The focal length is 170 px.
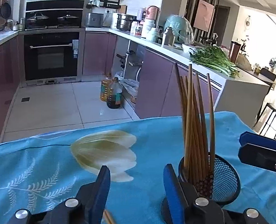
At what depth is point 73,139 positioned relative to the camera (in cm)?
31.4

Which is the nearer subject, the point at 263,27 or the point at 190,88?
the point at 190,88

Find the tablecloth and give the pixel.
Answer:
(27, 169)

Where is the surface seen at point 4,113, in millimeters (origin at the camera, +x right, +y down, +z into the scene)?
(-1219, -11, 1250)

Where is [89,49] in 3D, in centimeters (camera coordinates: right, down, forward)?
(-64.4, -83.6, 216.0)

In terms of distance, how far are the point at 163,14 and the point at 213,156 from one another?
5.949ft

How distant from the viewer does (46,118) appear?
1.54 m

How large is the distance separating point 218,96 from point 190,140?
0.68m

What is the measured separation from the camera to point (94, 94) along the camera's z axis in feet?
6.98

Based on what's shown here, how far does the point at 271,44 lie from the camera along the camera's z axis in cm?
403.3

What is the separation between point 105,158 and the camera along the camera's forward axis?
1.013ft

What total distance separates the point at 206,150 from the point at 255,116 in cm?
114.8

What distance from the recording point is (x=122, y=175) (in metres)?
0.28

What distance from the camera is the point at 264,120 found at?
257.8 centimetres

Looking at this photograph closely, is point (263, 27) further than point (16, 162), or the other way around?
point (263, 27)

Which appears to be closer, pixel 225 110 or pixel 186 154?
pixel 186 154

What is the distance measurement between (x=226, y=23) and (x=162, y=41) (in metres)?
3.46

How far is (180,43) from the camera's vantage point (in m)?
1.65
